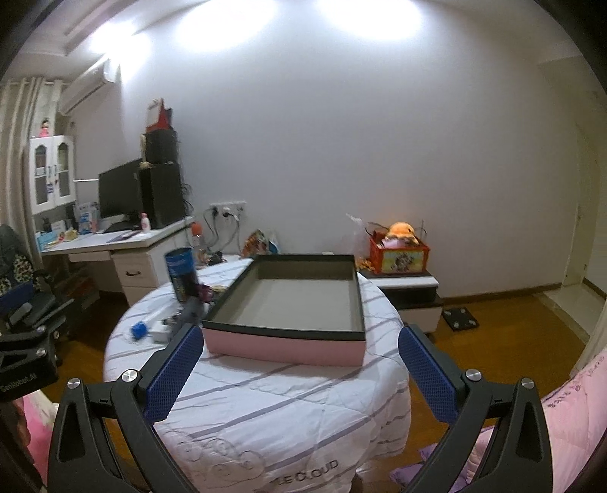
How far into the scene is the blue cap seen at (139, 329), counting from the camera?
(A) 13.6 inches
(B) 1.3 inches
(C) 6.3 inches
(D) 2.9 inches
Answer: (A) 13.6 inches
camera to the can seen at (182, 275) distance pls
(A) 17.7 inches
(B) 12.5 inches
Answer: (A) 17.7 inches
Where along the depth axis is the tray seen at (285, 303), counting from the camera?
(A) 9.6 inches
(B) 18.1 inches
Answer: (B) 18.1 inches
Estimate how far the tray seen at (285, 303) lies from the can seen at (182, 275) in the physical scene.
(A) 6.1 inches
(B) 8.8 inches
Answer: (B) 8.8 inches
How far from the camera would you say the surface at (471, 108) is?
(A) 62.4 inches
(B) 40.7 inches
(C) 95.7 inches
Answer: (B) 40.7 inches
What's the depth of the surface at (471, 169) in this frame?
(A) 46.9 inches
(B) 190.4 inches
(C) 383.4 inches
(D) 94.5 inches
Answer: (A) 46.9 inches
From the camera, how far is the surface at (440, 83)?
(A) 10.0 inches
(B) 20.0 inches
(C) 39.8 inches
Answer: (C) 39.8 inches
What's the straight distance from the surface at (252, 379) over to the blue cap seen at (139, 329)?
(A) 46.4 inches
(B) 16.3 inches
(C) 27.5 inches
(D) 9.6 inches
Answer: (D) 9.6 inches
